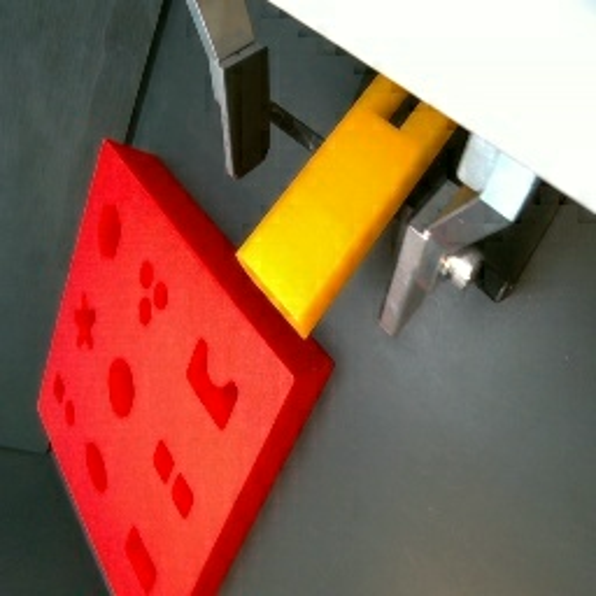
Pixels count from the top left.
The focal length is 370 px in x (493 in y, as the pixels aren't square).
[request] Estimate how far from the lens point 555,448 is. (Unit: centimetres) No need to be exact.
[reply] The depth is 18 centimetres.
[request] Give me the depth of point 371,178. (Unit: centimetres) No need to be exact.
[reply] Maybe 15 centimetres.
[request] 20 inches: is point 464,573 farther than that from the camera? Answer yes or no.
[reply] no
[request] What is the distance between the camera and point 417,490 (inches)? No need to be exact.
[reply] Around 8 inches.
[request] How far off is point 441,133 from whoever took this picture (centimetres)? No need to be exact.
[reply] Looks like 15 centimetres.
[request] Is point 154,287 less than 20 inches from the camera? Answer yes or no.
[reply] yes
